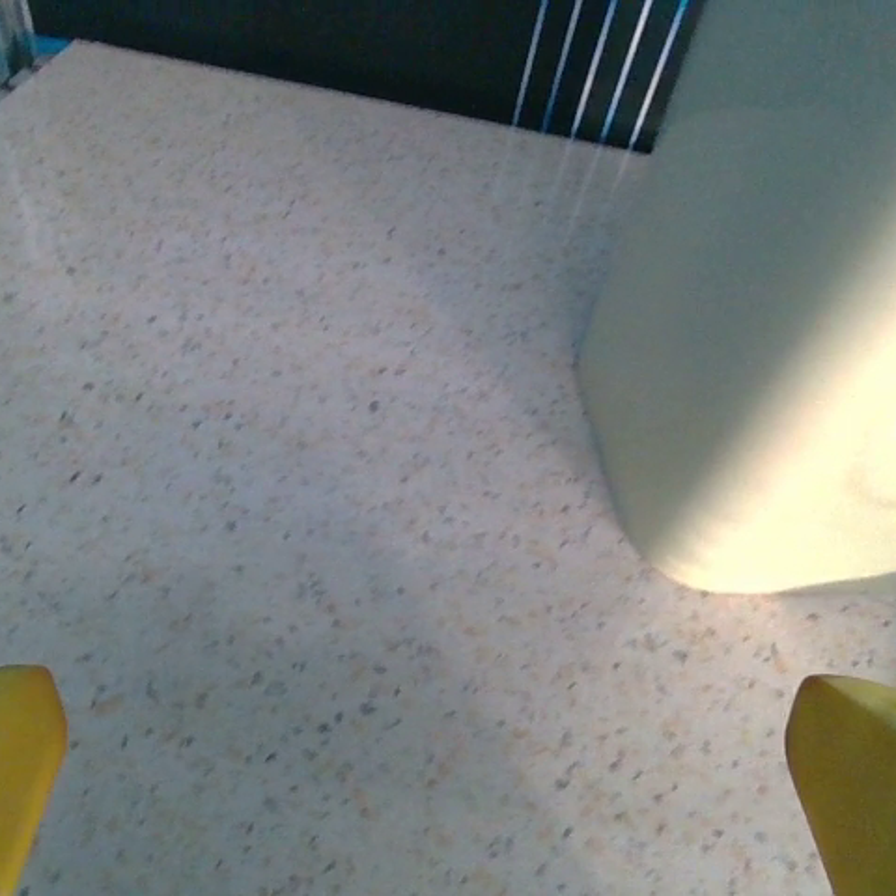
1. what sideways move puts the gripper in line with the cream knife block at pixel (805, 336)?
3.3 in right
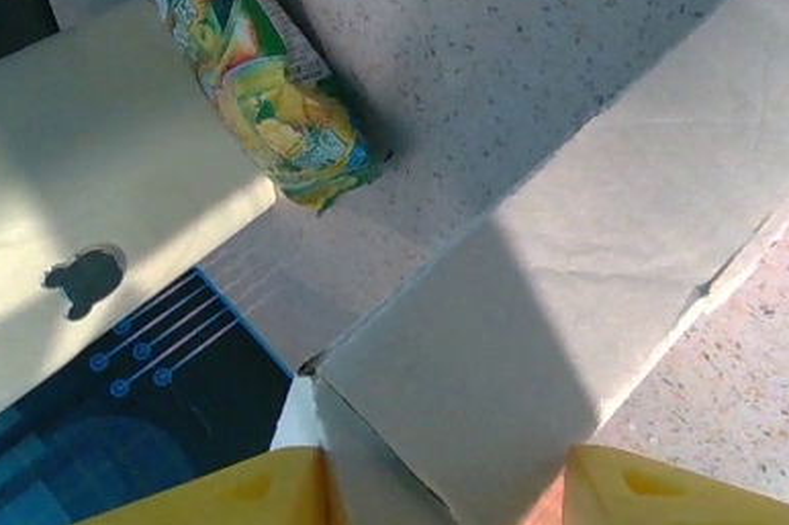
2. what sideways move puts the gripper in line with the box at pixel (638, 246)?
1.0 in right
